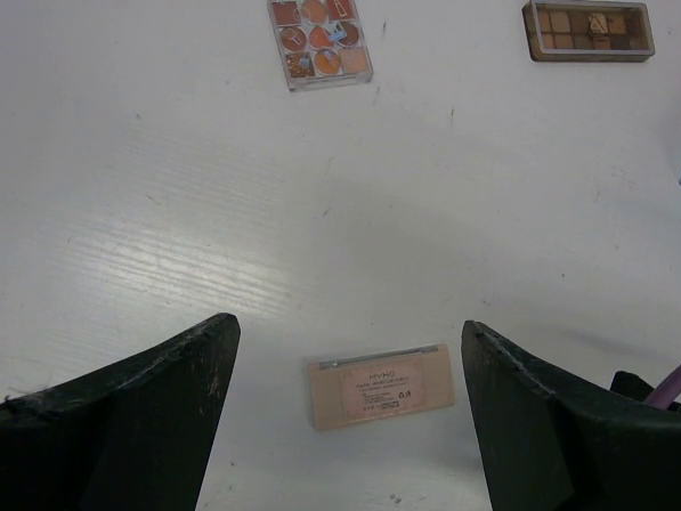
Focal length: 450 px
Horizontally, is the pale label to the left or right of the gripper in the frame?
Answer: Right.
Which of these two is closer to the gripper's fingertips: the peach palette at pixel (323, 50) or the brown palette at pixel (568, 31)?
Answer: The peach palette.
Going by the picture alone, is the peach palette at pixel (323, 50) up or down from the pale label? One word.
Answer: Up.
